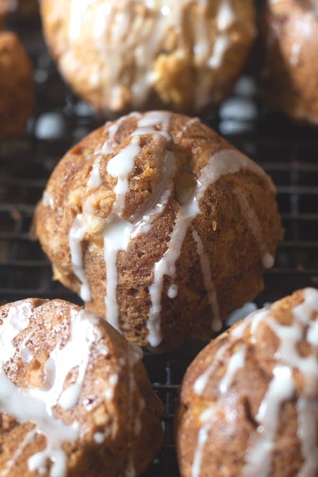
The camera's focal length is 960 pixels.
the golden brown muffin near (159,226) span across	6.8 cm
